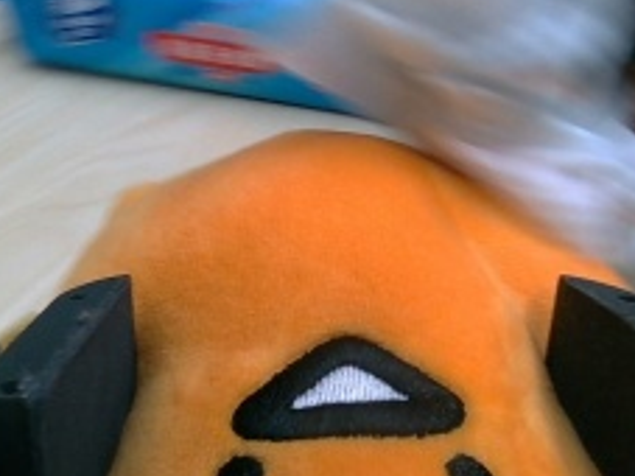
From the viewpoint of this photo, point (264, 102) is 30.4 centimeters away.
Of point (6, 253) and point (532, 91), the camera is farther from point (6, 253).
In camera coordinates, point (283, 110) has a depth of 30.1 centimeters.
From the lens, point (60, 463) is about 6.5 centimeters away.
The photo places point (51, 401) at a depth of 6.2 centimeters.
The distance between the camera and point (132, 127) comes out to 27.0 centimeters.
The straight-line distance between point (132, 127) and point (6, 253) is 8.9 centimeters.
